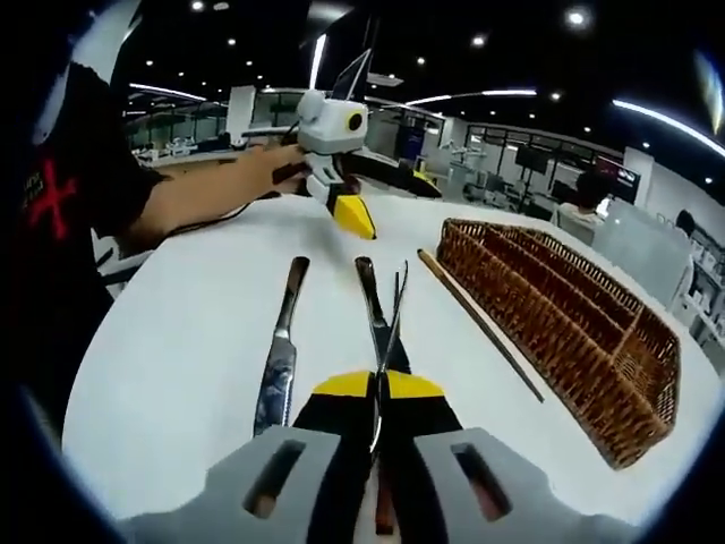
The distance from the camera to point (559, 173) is three hundred seventy-six centimetres.
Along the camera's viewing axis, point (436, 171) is four hundred twenty-one centimetres out.
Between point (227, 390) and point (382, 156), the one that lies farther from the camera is point (382, 156).
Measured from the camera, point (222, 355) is thirteen centimetres away.
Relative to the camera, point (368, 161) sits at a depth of twenty-nine centimetres.
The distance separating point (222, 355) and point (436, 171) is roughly four hundred sixty-four centimetres.
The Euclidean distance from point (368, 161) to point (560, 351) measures thirty centimetres.
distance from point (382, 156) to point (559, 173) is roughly five hundred fifty-five centimetres
